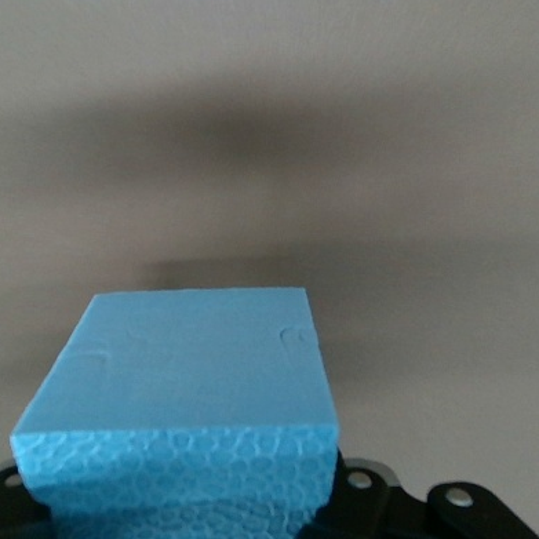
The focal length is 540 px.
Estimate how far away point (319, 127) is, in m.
0.176
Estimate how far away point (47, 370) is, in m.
0.214
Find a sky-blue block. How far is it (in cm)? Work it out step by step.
Pixel: (182, 397)
Opposite edges: (30, 404), (332, 398)
Size in pixels = √((332 − 30)² + (404 − 398)²) = 302 px
True size ≈ 5.9 cm
Depth = focal length × true size ÷ size in pixels = 540 × 5.9 ÷ 302 = 10.5 cm
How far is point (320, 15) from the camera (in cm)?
16.2
